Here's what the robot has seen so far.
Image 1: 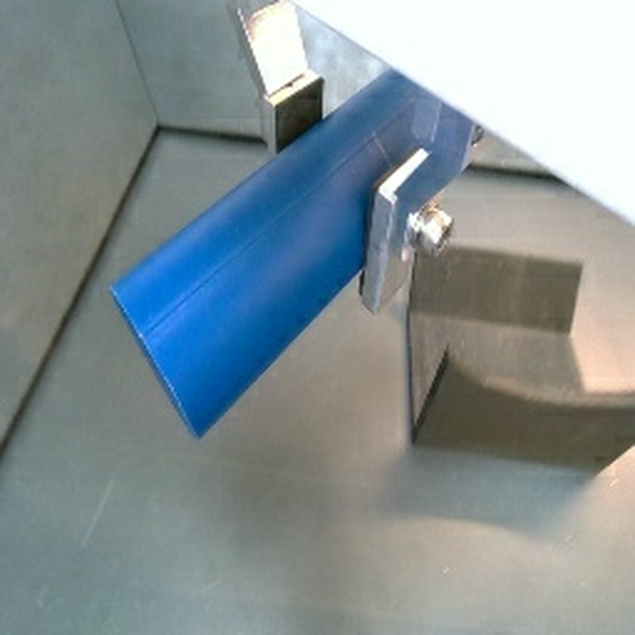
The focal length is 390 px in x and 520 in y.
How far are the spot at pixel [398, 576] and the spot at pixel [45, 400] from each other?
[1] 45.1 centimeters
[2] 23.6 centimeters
[2]
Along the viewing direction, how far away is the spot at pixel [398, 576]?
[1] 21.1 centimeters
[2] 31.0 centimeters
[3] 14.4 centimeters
[1]
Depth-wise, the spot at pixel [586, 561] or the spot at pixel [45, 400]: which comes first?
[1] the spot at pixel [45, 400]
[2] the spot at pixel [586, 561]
[2]
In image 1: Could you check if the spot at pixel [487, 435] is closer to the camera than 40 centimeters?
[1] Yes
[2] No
[1]
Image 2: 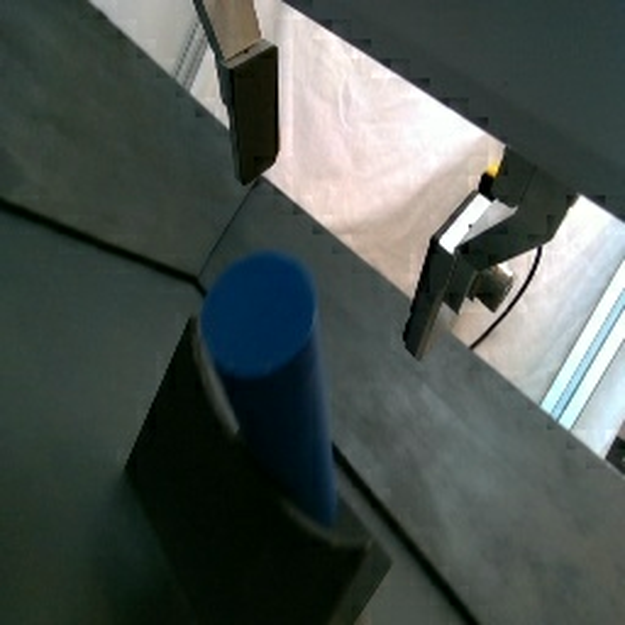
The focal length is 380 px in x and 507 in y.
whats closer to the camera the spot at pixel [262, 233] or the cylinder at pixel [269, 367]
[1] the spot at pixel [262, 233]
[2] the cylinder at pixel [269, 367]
[2]
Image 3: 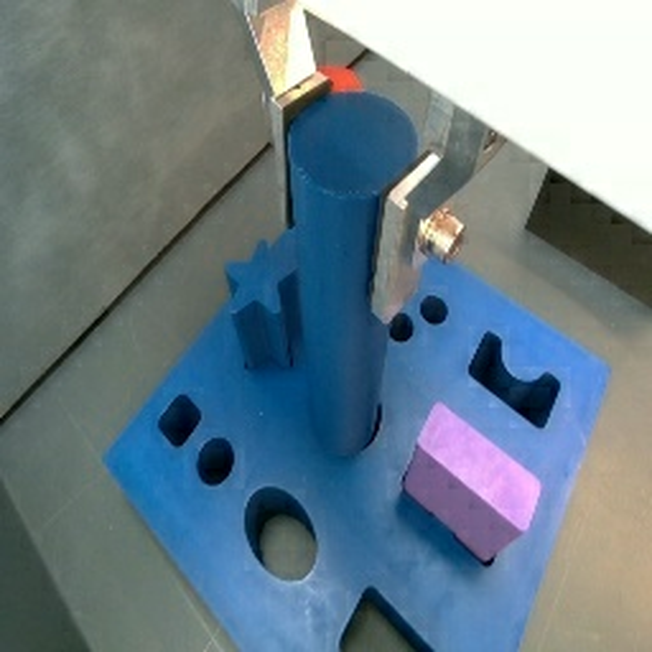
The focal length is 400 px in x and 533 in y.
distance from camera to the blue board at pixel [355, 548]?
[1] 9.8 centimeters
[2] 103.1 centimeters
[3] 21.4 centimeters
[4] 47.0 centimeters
[3]
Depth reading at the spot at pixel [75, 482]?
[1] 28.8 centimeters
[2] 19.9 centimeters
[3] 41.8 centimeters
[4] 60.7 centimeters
[1]
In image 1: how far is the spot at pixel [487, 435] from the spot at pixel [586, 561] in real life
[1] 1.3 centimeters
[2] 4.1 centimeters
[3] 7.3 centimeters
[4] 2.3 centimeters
[3]
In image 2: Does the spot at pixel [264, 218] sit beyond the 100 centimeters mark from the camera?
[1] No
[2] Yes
[1]
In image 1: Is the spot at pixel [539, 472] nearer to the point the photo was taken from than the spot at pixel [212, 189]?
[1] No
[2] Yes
[2]
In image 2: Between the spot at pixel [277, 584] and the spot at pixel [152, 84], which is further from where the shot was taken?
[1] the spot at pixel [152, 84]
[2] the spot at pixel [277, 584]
[1]
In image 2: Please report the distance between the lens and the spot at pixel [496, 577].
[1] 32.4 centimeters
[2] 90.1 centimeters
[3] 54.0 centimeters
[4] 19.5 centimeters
[1]
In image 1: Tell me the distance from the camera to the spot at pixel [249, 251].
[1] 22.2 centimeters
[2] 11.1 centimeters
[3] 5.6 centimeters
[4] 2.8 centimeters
[2]
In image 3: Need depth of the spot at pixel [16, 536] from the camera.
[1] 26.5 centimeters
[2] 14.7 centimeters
[1]
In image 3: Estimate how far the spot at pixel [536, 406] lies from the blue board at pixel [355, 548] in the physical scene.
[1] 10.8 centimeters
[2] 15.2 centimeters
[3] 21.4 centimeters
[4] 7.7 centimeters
[2]
